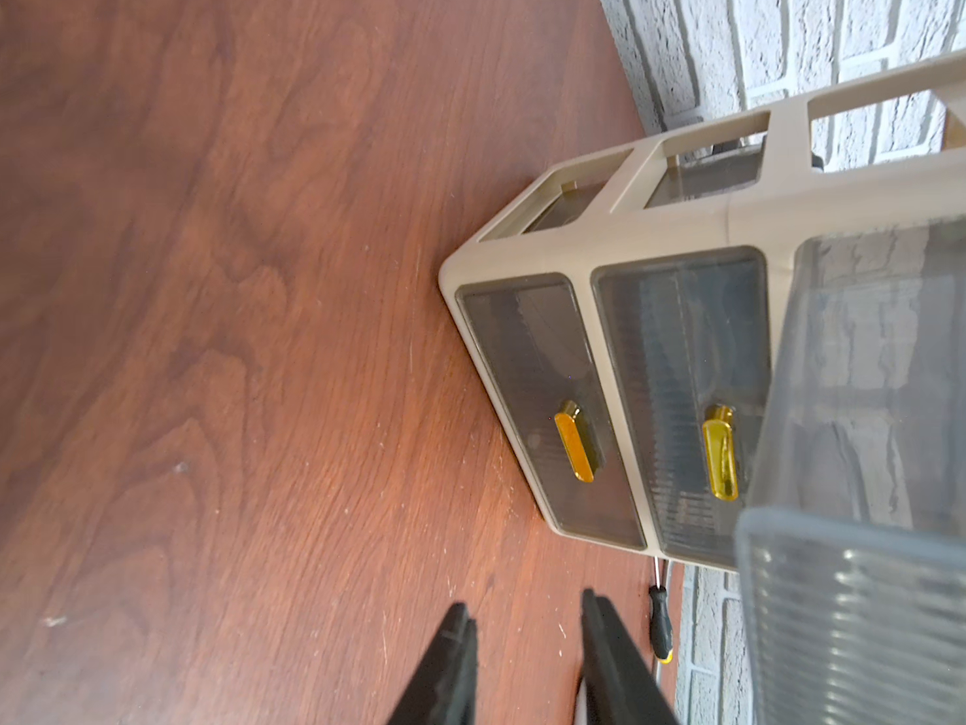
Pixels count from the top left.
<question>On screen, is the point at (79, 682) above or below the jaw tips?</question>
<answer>below</answer>
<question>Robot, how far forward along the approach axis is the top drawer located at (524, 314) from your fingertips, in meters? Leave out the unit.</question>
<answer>0.136</answer>
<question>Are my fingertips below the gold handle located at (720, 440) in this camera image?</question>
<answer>yes</answer>
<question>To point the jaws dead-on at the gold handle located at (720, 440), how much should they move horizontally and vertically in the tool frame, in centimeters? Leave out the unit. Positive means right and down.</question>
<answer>[+8.3, +2.9]</answer>
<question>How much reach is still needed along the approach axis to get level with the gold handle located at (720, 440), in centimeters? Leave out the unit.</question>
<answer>9.7</answer>
